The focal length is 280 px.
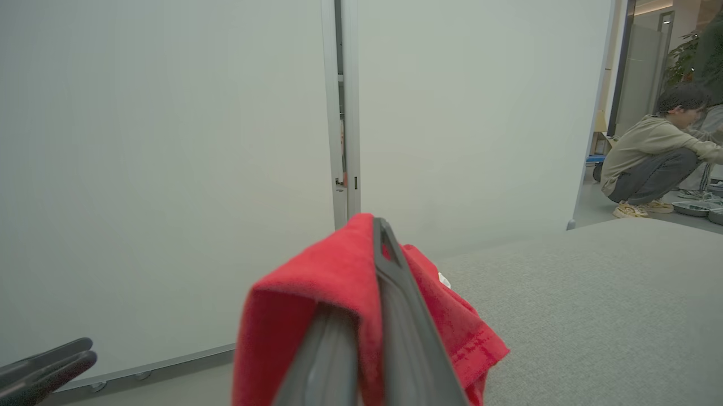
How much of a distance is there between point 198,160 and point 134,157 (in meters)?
0.118

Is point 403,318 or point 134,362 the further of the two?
point 134,362

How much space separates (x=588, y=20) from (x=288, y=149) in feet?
3.546

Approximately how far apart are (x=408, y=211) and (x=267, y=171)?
418mm

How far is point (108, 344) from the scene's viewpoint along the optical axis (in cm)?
62.1

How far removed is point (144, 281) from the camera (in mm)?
621

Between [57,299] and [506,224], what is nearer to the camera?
[57,299]

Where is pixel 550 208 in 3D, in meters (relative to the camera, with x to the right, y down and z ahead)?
(0.728, 0.025, 1.052)

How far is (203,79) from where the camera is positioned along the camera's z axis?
56.8cm

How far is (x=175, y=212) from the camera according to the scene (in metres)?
0.611

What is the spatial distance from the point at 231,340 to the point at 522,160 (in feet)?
3.459

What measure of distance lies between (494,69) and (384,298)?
0.936m

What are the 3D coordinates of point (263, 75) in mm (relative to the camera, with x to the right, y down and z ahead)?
(-216, -281, 609)

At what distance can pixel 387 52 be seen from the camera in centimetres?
69.2

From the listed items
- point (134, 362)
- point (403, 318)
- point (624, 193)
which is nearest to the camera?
point (403, 318)

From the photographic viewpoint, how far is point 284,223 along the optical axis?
0.708 meters

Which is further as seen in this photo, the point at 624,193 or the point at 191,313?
the point at 624,193

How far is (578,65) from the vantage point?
0.924 m

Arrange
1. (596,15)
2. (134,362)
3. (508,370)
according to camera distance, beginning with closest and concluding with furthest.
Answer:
(508,370)
(134,362)
(596,15)

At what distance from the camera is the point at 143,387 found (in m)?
0.678

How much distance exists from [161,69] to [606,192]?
2333 mm

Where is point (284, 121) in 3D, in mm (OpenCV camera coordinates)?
(-180, -189, 649)

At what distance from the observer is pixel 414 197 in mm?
828
